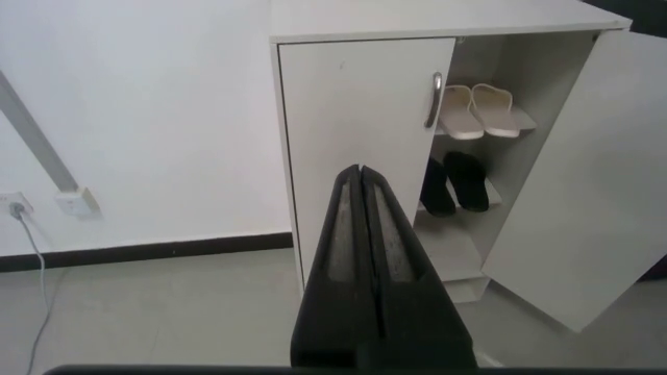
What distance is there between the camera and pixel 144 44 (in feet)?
2.137

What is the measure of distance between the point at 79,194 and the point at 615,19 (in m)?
1.099

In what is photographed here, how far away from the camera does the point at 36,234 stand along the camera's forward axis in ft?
3.056

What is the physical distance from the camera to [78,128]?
0.744 meters

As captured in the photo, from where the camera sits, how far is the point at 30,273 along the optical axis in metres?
1.002

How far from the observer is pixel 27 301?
3.089 feet

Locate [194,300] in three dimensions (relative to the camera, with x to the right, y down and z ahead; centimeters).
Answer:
(-38.1, 30.3, 94.3)

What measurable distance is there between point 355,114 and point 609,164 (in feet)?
1.394

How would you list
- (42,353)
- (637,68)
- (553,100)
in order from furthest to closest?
(42,353)
(553,100)
(637,68)

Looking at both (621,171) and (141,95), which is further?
(141,95)

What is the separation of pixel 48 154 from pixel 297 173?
0.626 meters

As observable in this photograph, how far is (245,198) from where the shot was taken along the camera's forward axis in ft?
3.046

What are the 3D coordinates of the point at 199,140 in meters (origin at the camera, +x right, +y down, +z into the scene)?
(-0.309, -0.120, 0.797)

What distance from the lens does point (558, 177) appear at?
617mm

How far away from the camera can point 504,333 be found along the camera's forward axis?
2.945ft

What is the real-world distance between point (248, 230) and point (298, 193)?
1.600 ft

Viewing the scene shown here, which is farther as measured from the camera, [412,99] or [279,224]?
[279,224]

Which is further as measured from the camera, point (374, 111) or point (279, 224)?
point (279, 224)

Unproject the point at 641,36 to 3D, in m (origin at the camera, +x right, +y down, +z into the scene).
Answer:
(0.412, -0.205, 0.451)

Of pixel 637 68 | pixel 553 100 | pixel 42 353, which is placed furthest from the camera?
pixel 42 353

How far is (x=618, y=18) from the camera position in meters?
0.467

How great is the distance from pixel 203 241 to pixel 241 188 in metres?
0.233

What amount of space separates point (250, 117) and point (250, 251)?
45.7 centimetres
